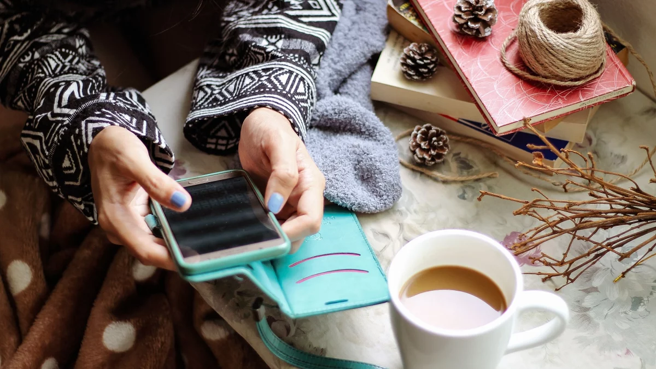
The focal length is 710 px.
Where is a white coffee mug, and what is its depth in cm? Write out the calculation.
Pixel: (476, 339)
Opposite edges: (389, 285), (563, 329)
Apparent span = sqrt((563 - 389)^2 + (329 - 285)^2) = 179 px
Physical span: about 11.1 cm
Depth = focal length * physical span / apparent span = 710 * 11.1 / 179 = 44.0 cm
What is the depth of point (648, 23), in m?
0.597
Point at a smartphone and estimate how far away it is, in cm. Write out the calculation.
Pixel: (220, 225)
Opposite edges: (160, 225), (279, 225)
Apparent span = 279 - 160 = 119 px
Physical span: about 8.1 cm
Depth = focal length * physical span / apparent span = 710 * 8.1 / 119 = 48.3 cm
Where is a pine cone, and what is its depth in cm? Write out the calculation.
Pixel: (429, 144)
Opposite edges: (422, 126), (435, 163)
Apparent span = sqrt((435 - 422)^2 + (163 - 126)^2) = 39 px
Physical span: about 3.3 cm
Depth = focal length * physical span / apparent span = 710 * 3.3 / 39 = 60.1 cm
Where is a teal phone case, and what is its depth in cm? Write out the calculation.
Pixel: (317, 270)
Opposite edges: (185, 277), (380, 266)
Apparent span = sqrt((380 - 185)^2 + (277 - 266)^2) = 195 px
Physical span: about 13.5 cm
Depth = focal length * physical span / apparent span = 710 * 13.5 / 195 = 49.2 cm
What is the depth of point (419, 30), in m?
0.637
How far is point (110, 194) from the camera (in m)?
0.522
